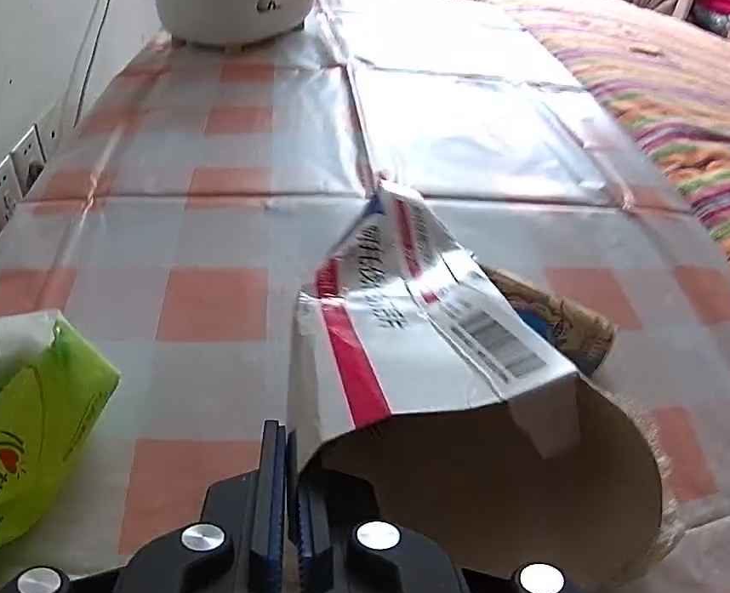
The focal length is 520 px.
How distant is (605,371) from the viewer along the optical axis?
10.42 inches

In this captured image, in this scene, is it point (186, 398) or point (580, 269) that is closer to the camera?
point (186, 398)

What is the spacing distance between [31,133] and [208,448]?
2.160 feet

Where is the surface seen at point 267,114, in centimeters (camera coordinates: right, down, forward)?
(-8.2, -16.0, 43.4)

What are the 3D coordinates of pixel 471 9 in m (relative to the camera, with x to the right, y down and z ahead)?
(0.205, -0.503, 0.816)

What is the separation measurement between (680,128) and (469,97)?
0.292 metres

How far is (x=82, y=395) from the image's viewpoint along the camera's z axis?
0.584ft

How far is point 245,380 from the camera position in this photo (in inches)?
9.33

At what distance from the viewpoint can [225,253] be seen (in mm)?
299

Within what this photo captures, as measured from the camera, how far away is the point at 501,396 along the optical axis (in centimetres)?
11.5

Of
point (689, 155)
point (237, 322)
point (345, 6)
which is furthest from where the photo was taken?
point (345, 6)

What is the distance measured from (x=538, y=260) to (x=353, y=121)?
20.8 cm

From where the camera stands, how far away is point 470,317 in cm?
14.0

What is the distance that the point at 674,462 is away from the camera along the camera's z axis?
0.225 meters

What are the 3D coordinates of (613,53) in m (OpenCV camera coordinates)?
(0.434, -0.403, 0.744)

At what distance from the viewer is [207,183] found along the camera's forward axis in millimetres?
348

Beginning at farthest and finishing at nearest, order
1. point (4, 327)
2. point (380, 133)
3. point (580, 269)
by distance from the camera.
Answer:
point (380, 133) → point (580, 269) → point (4, 327)

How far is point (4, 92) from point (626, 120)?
811 millimetres

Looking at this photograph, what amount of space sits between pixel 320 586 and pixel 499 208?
32.6 cm

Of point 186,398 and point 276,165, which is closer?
point 186,398

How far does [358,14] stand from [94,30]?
513 mm

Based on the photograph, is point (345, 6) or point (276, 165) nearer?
point (276, 165)

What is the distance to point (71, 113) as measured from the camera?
29.30 inches
